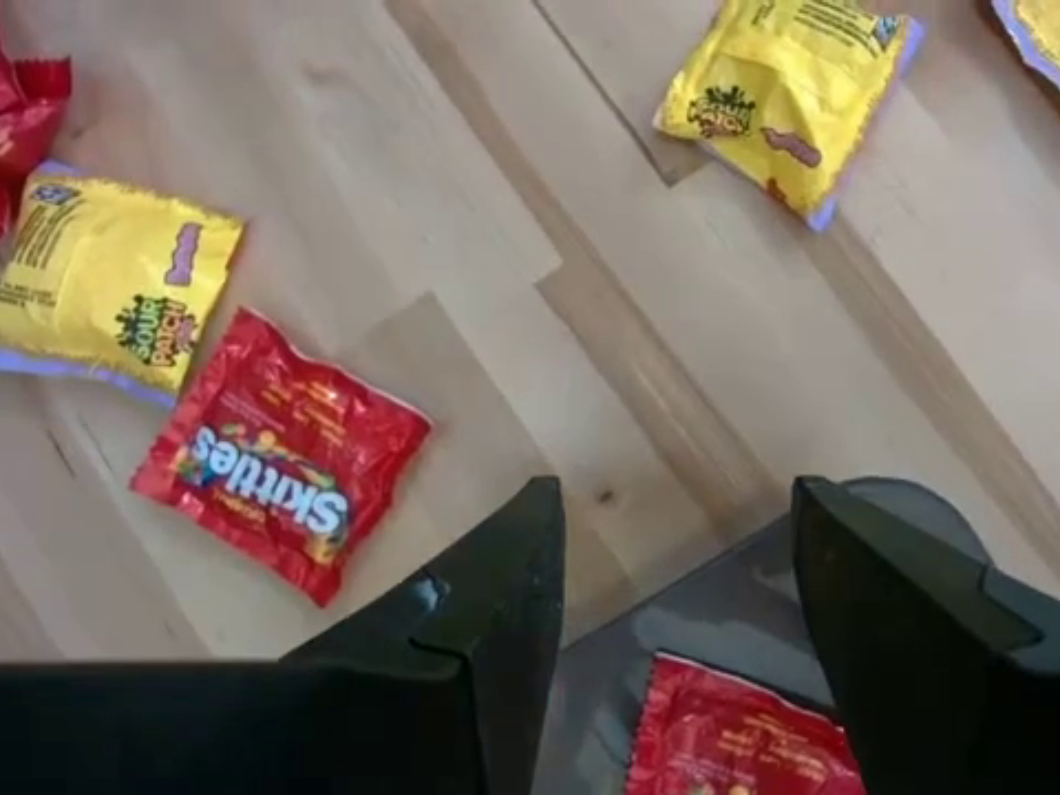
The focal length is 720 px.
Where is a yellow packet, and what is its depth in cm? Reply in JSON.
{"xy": [796, 67], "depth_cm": 22.8}
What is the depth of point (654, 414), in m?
0.244
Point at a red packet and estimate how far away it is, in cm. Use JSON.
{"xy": [285, 444], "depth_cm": 23.9}
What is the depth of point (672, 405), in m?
0.244
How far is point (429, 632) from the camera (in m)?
0.062
